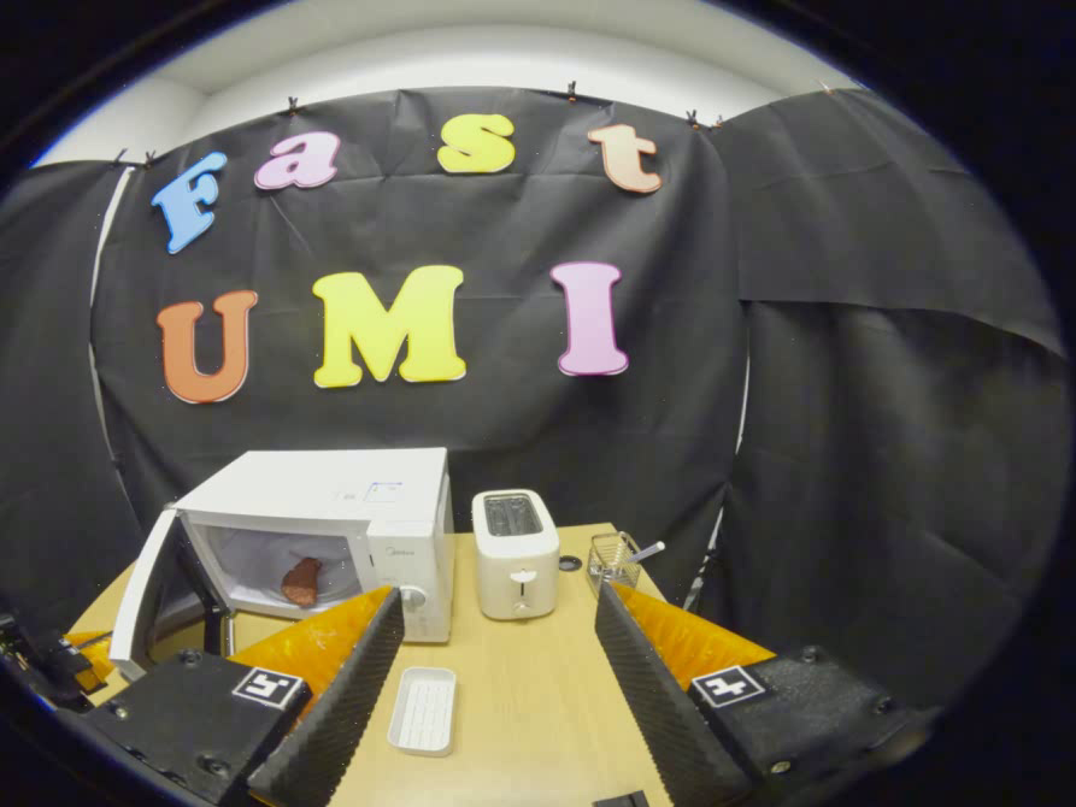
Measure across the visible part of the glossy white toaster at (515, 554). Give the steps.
True size ≈ 12.2 cm
Opposite edges: (476, 558), (559, 551)
Size in the image = √((559 − 476)² + (558 − 551)²) = 83 px
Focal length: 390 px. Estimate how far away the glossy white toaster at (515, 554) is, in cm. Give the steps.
Depth = focal length × true size / size in the image = 390 × 12.2 / 83 = 57.3 cm
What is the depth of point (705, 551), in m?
1.037
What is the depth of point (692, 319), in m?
0.832
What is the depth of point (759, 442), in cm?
82.6
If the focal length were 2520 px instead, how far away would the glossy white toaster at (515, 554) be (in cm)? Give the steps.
Depth = focal length × true size / size in the image = 2520 × 12.2 / 83 = 370.4 cm
